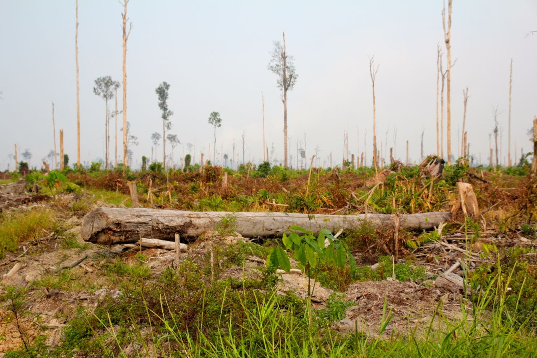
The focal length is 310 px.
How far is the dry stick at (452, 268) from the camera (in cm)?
468.0
